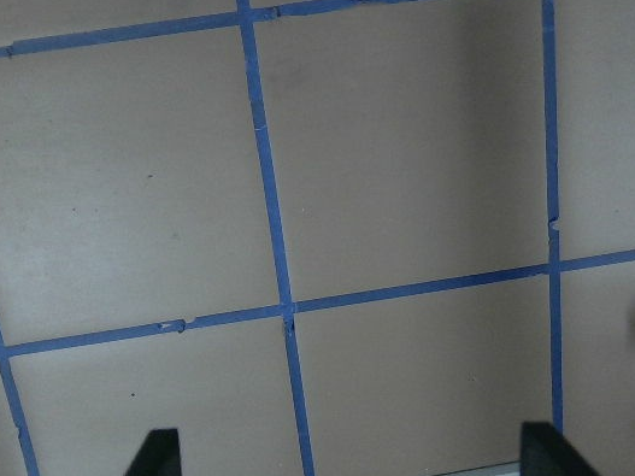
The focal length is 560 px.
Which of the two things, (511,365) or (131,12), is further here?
(511,365)

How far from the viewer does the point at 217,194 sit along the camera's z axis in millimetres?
457

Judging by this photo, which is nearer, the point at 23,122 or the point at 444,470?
the point at 23,122

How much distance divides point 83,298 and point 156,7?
24.1 cm

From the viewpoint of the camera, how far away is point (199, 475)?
0.516 meters

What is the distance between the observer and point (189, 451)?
1.670 feet

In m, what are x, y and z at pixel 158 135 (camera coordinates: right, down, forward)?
(-0.126, -0.081, 0.441)

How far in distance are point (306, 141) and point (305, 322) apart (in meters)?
0.156

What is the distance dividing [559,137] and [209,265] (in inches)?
12.29

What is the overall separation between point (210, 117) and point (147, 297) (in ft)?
0.523

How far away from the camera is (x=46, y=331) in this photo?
47.0 centimetres

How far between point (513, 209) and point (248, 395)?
0.284 metres

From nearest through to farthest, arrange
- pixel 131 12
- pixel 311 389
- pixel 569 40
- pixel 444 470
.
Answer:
pixel 131 12 → pixel 569 40 → pixel 311 389 → pixel 444 470

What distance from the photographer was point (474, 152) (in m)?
0.468

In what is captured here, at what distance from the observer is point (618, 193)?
488 mm

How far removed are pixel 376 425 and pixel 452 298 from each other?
13.9 centimetres

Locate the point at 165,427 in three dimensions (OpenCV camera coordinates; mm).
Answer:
(-137, 170, 502)

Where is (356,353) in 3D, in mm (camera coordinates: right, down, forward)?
(34, 103, 502)

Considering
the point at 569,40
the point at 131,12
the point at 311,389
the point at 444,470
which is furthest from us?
the point at 444,470

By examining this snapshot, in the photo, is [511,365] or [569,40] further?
[511,365]

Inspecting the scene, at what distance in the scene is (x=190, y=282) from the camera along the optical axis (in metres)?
0.472

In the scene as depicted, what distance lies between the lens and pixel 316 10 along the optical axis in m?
0.430

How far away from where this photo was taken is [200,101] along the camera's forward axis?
43.8 cm
